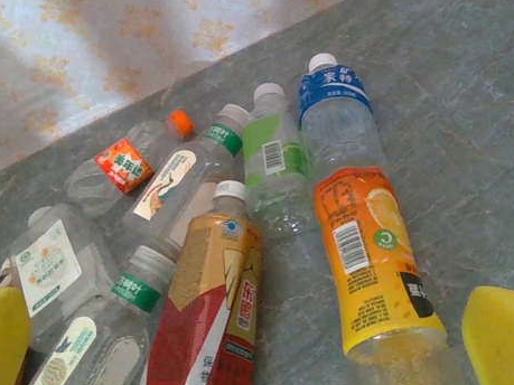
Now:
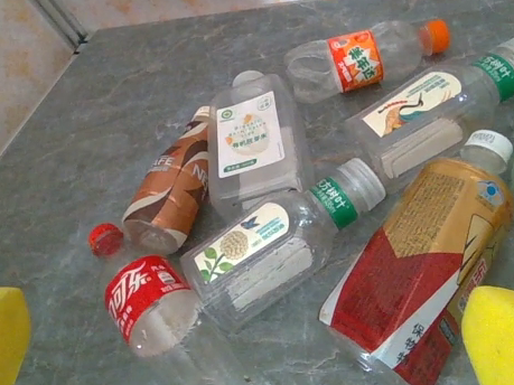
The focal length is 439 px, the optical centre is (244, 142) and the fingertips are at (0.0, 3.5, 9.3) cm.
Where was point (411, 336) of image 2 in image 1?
[204, 369]
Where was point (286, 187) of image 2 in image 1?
[92, 297]
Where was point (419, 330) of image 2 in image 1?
[209, 361]
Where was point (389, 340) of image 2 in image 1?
[187, 382]
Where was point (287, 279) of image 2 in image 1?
[123, 379]
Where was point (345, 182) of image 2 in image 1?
[136, 270]
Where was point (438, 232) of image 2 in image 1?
[201, 275]
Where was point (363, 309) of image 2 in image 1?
[166, 368]
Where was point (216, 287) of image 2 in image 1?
out of view
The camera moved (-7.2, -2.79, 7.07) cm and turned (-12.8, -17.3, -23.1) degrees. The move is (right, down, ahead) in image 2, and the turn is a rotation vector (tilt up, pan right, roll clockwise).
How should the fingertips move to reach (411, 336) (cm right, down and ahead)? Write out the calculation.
In image 1: (204, 369)
Lens distortion: small
Without the rotation = (204, 369) rotated by (12.8, 17.3, 23.1) degrees = (272, 251)
Parallax in x = 272 − 411 = -139 px
Pixels from centre = 272 − 244 = 28 px
Depth = (focal length × move right − pixels from centre × move ahead) / parallax = (439 × (-7.2) − 28 × 7.07) / (-139) = (-3160.8 − 197.96) / (-139) = -3358.76 / (-139) = 24.2 cm
Right of the camera = (x − centre x) × depth / focal length = (411 − 244) × 24.2 / 439 = 9.2 cm
Down from the camera = (y − centre y) × depth / focal length = (336 − 142) × 24.2 / 439 = 10.7 cm
From the fingertips = (right, down, depth) − fingertips = (9.2, 10.7, 24.2) − (0.0, 3.5, 9.3) = (9.2, 7.2, 14.9) cm
If I closed now, would that point be between the fingertips? no
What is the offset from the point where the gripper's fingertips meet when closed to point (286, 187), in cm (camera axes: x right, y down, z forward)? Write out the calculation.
In image 1: (92, 297)
Lens distortion: small
Without the rotation = (92, 297) rotated by (12.8, 17.3, 23.1) degrees = (206, 150)
Parallax in x = 206 − 286 = -80 px
Pixels from centre = 206 − 244 = -38 px
Depth = (focal length × move right − pixels from centre × move ahead) / parallax = (439 × (-7.2) − (-38) × 7.07) / (-80) = (-3160.8 − (-268.66)) / (-80) = -2892.14 / (-80) = 36.2 cm
Right of the camera = (x − centre x) × depth / focal length = (286 − 244) × 36.2 / 439 = 3.5 cm
Down from the camera = (y − centre y) × depth / focal length = (187 − 142) × 36.2 / 439 = 3.7 cm
From the fingertips = (right, down, depth) − fingertips = (3.5, 3.7, 36.2) − (0.0, 3.5, 9.3) = (3.5, 0.2, 26.9) cm
If I closed now, would that point be between the fingertips? no
